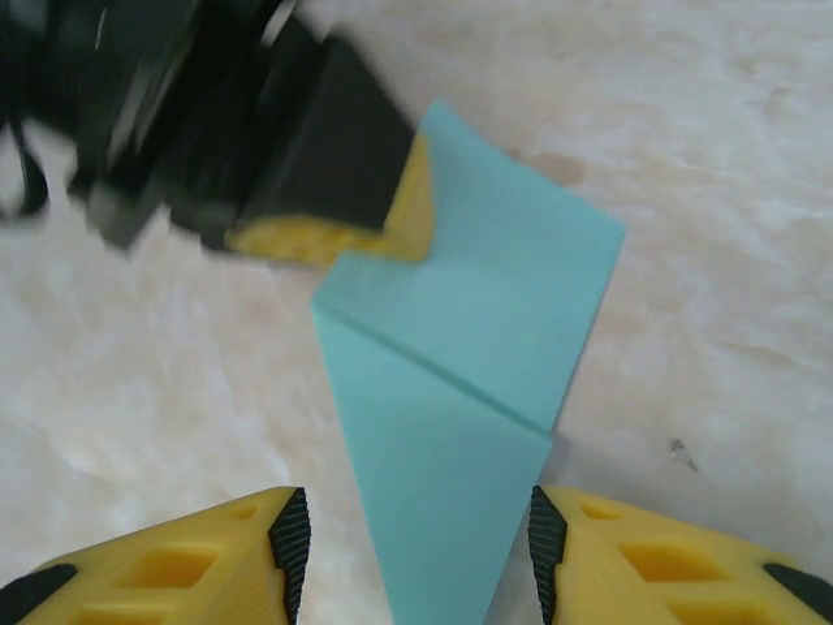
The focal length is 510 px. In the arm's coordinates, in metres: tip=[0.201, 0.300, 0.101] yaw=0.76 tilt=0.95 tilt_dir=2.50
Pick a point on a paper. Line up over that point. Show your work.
Paper: pixel (452, 352)
Going straight down, the gripper lands at: (477, 543)
Offset right in the image ≈ -0.004 m
Offset up in the image ≈ 0.066 m
Image right, in the arm's axes = (cos(yaw), sin(yaw)) = (cos(0.76), sin(0.76)) = (0.725, 0.689)
Image up, in the arm's axes = (-sin(yaw), cos(yaw)) = (-0.689, 0.725)
Move = offset right · image right + offset up · image up = -0.004 · (0.725, 0.689) + 0.066 · (-0.689, 0.725) = (-0.048, 0.045) m
New position = tip + move = (0.201, 0.300) + (-0.048, 0.045) = (0.153, 0.345) m
Distance to move = √((-0.048)² + 0.045²) = 0.066 m
Lined up before moving (within 0.02 m)? 0.066 ≥ 0.02, so no
